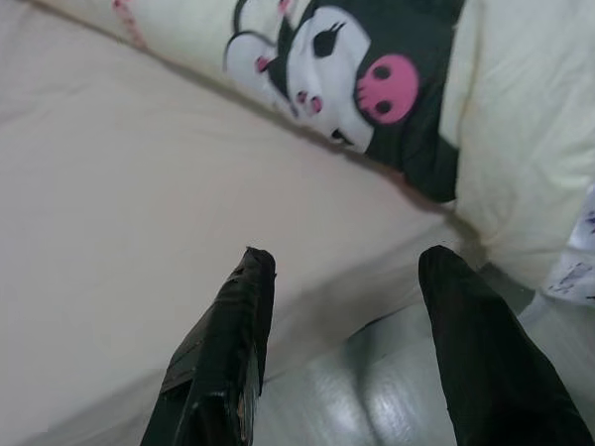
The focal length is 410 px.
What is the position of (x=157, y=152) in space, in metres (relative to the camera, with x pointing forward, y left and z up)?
(0.375, 0.129, 0.065)

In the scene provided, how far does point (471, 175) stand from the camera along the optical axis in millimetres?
261

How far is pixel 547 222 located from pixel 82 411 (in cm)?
36.5

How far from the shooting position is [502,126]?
23.1 cm

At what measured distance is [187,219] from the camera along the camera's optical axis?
34.6 centimetres

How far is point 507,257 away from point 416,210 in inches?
2.92

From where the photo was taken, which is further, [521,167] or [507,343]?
[521,167]

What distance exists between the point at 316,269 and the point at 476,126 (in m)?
0.155

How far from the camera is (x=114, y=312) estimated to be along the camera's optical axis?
1.089 ft

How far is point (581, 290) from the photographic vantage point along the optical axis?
28.3 cm

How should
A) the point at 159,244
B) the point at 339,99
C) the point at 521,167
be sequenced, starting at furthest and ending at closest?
1. the point at 159,244
2. the point at 339,99
3. the point at 521,167

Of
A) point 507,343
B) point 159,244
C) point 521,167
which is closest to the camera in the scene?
point 507,343

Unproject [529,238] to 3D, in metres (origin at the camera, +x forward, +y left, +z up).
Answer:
(0.265, -0.154, -0.010)

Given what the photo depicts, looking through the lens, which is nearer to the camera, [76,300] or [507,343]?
[507,343]

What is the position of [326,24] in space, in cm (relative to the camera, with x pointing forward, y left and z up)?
(26.9, -2.0, 13.2)

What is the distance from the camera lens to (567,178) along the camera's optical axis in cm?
22.5

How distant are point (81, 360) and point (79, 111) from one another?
0.797 feet

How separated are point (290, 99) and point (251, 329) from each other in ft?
0.872

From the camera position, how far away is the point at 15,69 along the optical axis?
451 mm

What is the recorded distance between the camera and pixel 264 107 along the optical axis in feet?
1.208

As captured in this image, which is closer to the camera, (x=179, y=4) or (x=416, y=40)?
(x=416, y=40)

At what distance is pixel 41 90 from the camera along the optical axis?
43.2cm

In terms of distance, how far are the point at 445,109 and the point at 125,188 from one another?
0.911ft
